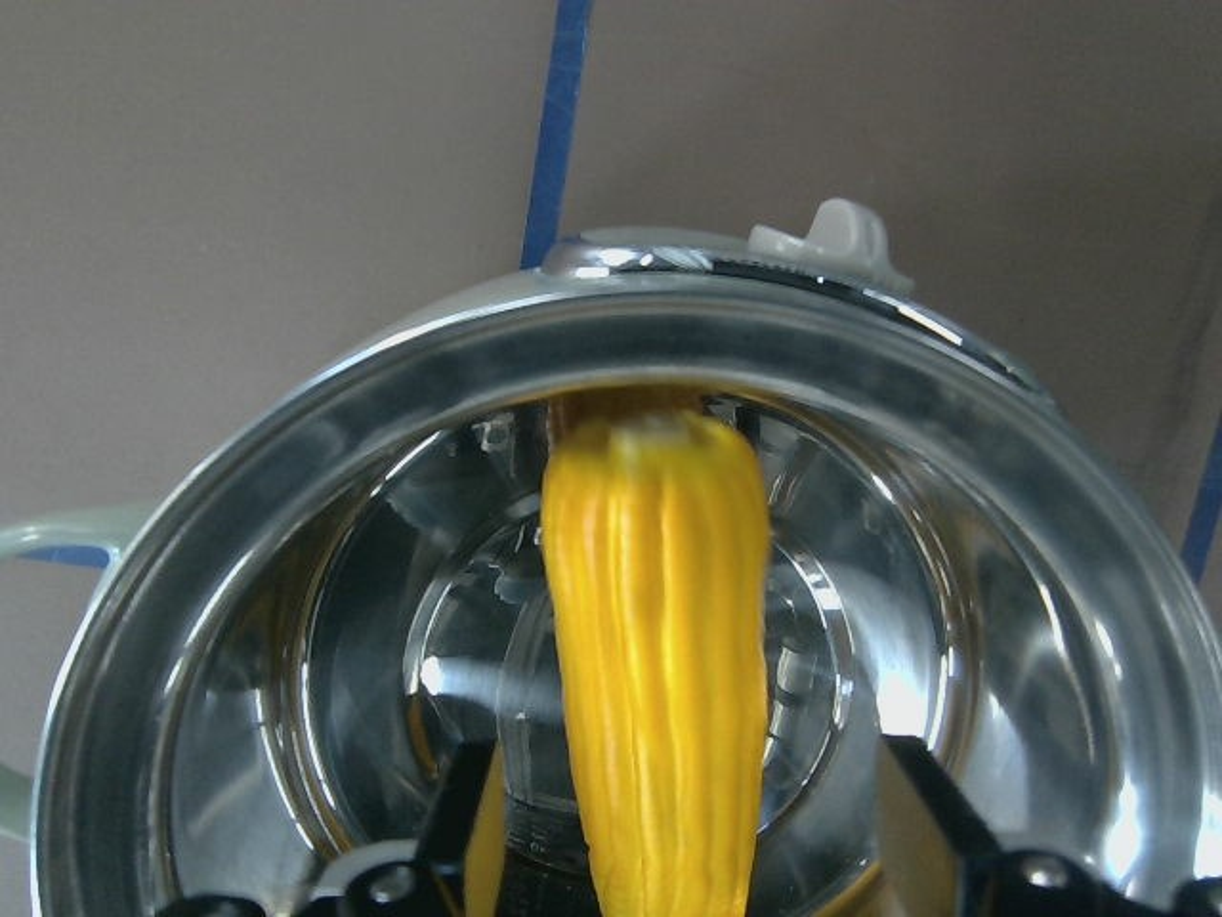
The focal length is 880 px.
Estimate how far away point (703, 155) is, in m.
0.276
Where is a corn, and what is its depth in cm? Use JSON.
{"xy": [655, 507], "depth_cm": 18.6}
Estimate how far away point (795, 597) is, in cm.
25.9
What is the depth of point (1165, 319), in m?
0.292
